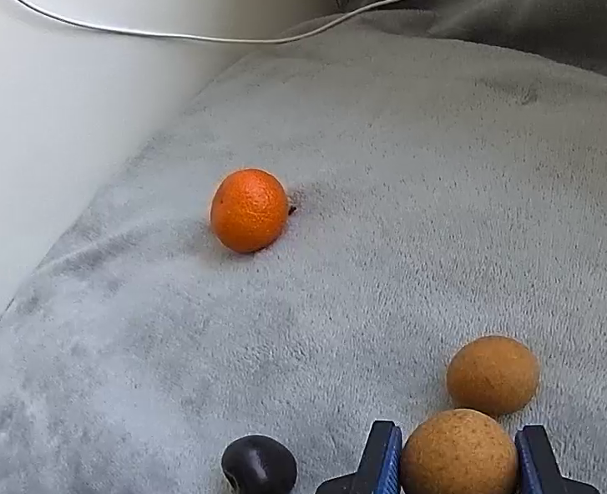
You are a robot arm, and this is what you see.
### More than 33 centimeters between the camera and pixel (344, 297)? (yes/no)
No.

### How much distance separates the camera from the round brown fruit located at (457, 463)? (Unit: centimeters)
~9.5 centimeters.

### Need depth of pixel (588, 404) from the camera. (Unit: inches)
~5.1 inches.

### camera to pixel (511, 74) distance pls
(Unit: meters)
~0.241 meters.

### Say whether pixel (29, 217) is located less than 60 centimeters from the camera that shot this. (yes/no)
Yes.

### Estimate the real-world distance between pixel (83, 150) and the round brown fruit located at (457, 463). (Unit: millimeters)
~322 millimeters.

